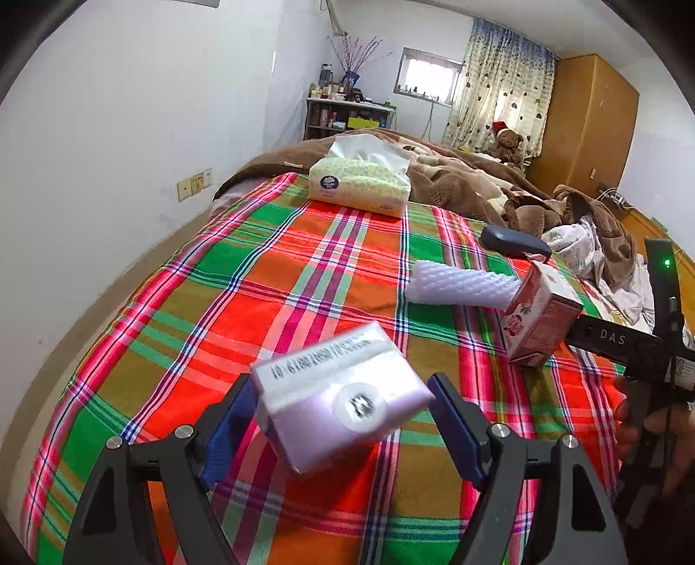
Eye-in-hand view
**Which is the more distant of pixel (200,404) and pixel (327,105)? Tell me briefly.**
Pixel (327,105) sits farther back.

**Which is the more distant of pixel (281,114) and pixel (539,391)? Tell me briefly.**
Pixel (281,114) sits farther back.

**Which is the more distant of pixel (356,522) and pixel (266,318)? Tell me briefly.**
Pixel (266,318) sits farther back.

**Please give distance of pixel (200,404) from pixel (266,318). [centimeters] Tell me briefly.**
About 7.6cm apart.

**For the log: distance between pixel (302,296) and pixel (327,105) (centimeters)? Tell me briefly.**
I'd say 235.2cm.

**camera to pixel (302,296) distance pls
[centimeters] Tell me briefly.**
Approximately 20.2cm.

